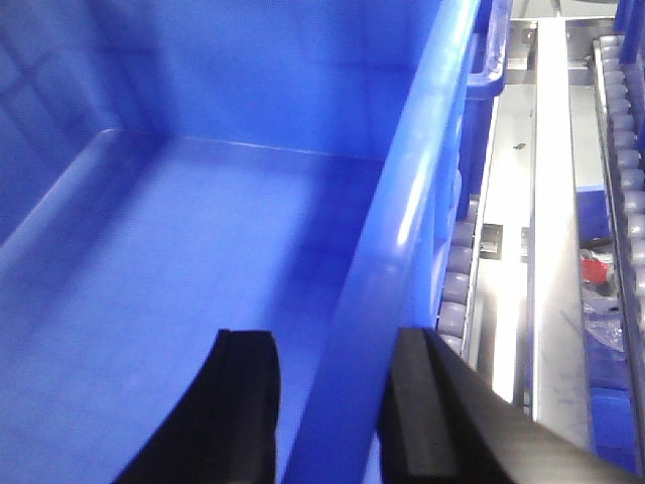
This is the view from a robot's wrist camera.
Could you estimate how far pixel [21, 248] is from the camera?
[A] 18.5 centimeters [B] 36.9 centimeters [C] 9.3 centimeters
B
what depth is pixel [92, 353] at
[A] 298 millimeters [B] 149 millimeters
A
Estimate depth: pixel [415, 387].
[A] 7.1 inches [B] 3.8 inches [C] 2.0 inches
B
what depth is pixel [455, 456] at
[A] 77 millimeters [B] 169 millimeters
A
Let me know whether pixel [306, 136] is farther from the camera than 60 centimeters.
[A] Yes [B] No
B
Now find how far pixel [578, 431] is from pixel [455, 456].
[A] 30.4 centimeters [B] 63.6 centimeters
A
